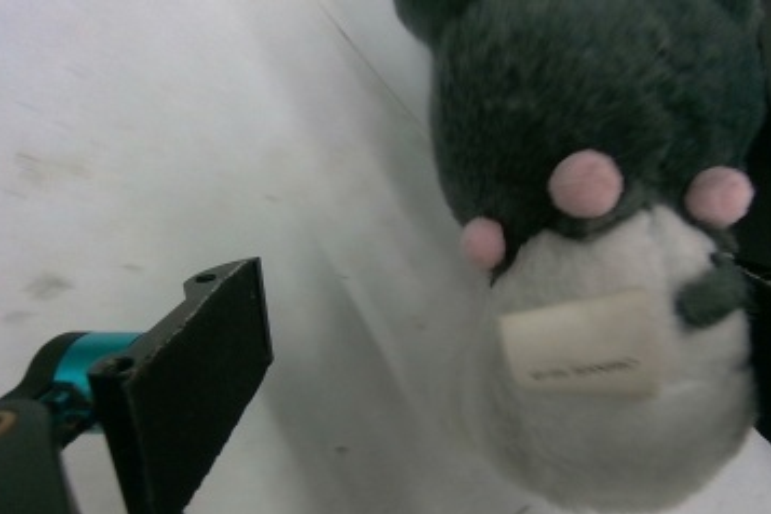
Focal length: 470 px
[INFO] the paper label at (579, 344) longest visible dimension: 20 mm.
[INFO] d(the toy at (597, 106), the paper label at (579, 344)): 36 mm.
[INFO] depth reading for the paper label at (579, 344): 58 mm.
